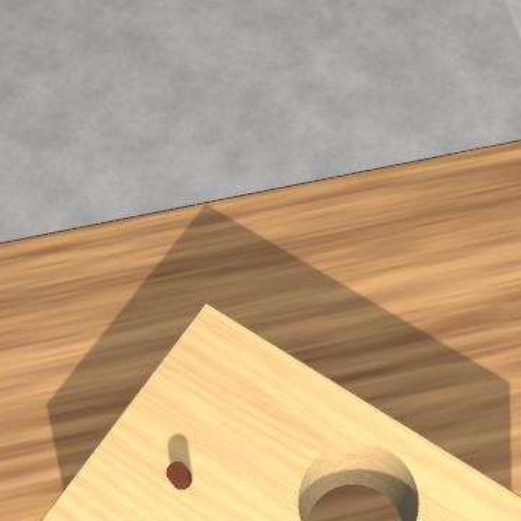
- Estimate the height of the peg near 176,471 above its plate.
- 1.1 centimeters.
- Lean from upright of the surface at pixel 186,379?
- 90°.
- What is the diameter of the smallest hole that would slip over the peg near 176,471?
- 0.7 centimeters.
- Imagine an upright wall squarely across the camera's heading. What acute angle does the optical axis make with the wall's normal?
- 65°.
